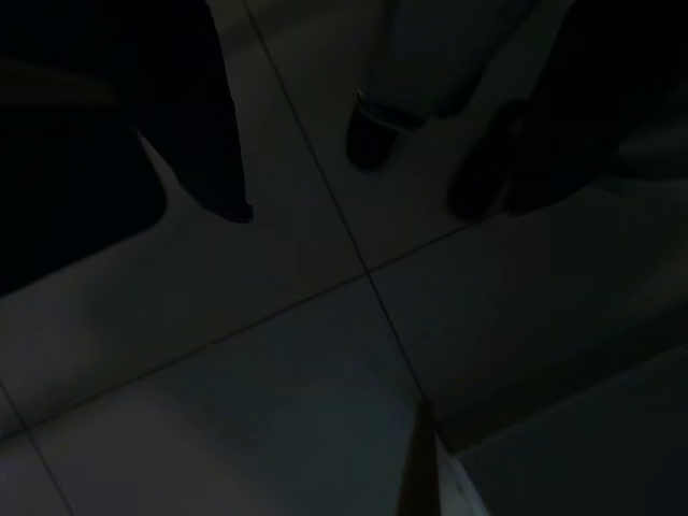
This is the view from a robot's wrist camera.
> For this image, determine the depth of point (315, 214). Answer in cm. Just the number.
62.9
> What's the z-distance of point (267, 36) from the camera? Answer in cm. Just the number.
59.7
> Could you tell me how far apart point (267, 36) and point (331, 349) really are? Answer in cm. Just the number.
46.3
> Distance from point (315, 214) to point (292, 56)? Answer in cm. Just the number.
22.5
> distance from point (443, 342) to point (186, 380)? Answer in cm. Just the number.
40.5
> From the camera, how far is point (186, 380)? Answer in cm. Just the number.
66.7
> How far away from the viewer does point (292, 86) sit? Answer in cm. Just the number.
60.6
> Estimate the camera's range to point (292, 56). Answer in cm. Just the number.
59.9
